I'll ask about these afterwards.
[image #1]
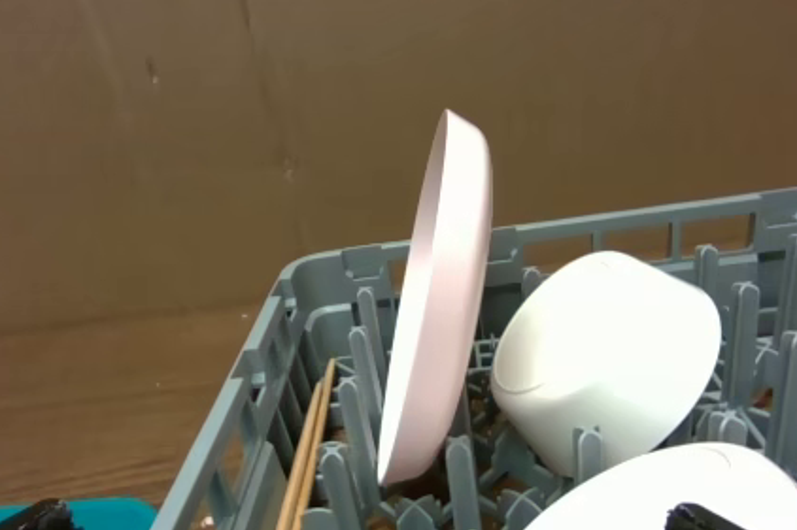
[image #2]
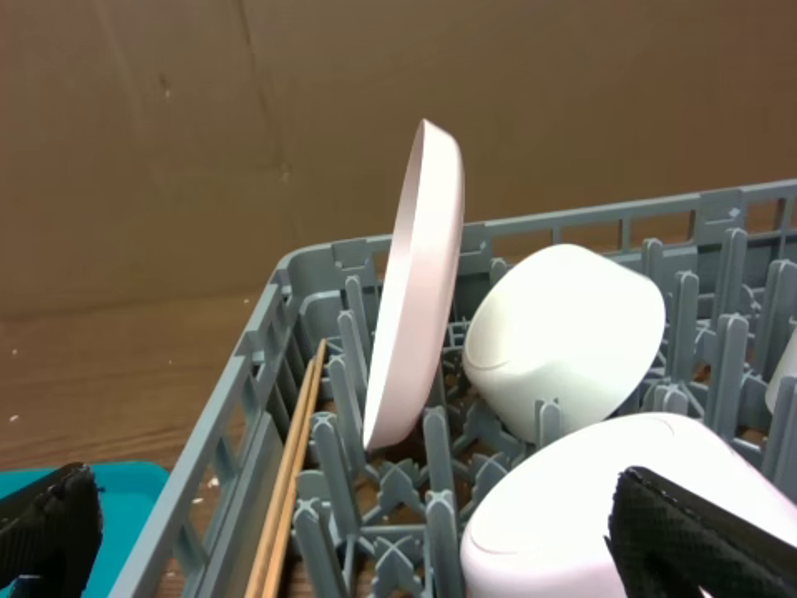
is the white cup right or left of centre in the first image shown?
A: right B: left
A
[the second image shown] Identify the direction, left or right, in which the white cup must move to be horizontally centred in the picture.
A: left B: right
A
